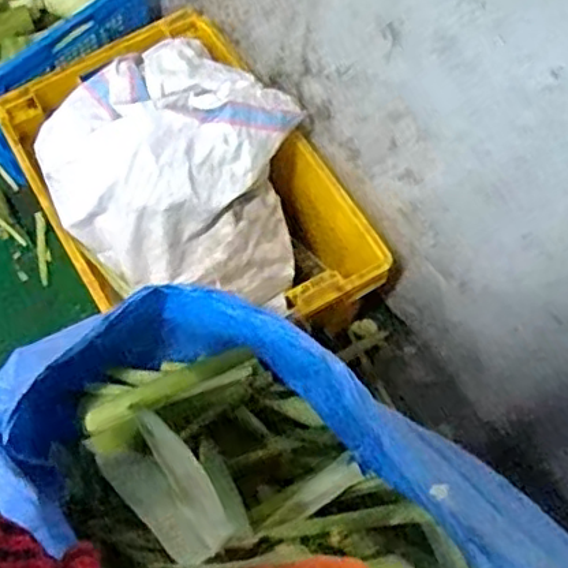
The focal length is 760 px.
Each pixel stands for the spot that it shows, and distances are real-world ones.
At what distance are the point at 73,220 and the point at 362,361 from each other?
1.893 feet

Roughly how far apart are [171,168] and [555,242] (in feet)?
1.703

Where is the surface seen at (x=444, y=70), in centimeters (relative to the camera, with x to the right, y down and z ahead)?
(18.6, -25.6, 94.0)

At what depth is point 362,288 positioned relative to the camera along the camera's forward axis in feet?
3.863

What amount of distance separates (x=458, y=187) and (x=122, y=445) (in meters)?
0.572

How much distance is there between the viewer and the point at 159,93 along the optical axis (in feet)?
3.731

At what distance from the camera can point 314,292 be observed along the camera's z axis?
1.147 m

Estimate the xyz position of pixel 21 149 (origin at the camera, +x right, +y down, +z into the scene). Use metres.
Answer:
(-0.461, -0.235, 1.282)

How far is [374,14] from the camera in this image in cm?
99.7

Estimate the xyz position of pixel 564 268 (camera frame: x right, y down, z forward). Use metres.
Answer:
(0.331, -0.020, 0.977)

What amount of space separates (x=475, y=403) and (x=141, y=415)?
2.317 feet

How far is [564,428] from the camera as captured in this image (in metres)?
1.162

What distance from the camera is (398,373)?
4.603 ft

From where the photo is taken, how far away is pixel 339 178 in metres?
1.292

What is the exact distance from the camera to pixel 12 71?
4.274 feet

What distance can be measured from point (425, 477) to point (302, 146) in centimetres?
78.6

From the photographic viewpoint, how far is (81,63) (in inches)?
51.67
